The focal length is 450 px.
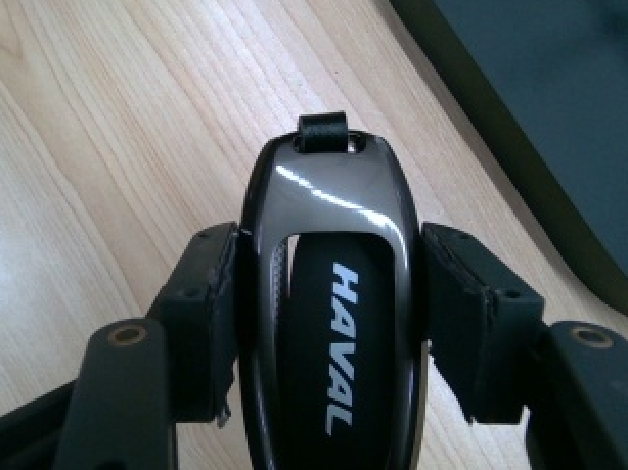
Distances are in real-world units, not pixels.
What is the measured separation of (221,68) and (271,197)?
0.486 ft

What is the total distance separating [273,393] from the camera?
81 millimetres

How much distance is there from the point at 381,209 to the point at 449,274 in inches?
0.66

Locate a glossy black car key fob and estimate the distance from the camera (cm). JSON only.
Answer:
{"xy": [330, 295], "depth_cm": 8.1}

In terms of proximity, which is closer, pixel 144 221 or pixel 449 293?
pixel 449 293

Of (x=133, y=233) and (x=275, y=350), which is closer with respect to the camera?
(x=275, y=350)

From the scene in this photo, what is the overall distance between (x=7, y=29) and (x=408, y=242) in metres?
0.221

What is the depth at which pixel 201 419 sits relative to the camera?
0.071 meters

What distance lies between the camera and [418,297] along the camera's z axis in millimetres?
85

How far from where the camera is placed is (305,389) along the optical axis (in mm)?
81

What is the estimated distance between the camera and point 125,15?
20.5 cm

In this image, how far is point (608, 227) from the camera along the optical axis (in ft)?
0.723

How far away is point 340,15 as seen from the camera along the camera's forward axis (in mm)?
215

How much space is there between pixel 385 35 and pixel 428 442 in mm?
193

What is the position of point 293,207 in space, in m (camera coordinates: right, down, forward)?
(-0.004, -0.005, 0.082)

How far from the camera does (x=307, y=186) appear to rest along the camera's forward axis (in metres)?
0.084

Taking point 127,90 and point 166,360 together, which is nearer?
point 166,360

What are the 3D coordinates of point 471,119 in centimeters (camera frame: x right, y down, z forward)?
(7.5, -5.6, 21.7)
